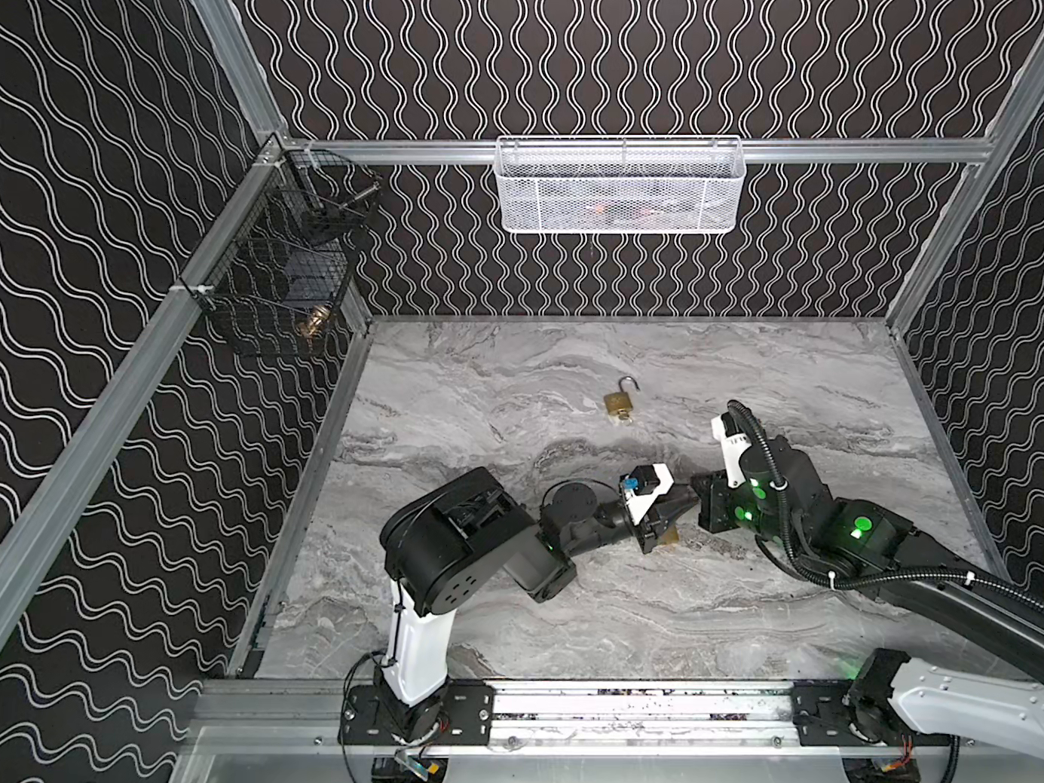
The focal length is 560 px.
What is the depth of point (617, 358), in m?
1.159
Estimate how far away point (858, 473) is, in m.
0.994
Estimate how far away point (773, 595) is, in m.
0.865
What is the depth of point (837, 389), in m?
1.117
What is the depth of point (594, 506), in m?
0.710
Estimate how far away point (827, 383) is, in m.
1.122
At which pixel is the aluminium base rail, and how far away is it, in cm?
(534, 724), 75.9 cm
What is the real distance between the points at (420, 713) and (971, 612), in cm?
58.3
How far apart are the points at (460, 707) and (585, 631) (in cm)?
19.5
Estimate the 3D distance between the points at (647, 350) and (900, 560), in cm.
72.3
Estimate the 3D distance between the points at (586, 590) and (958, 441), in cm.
75.6
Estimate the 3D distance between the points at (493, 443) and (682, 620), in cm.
44.6
